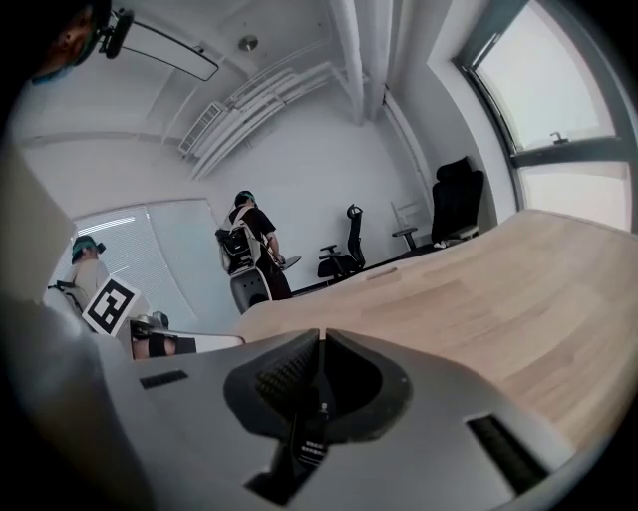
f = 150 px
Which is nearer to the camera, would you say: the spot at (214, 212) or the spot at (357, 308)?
spot at (357, 308)
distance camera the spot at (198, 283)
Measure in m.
1.84
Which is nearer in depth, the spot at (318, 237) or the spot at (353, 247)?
spot at (353, 247)
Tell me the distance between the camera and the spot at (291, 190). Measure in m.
2.17
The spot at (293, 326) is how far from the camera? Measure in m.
0.44
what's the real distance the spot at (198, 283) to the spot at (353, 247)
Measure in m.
2.24
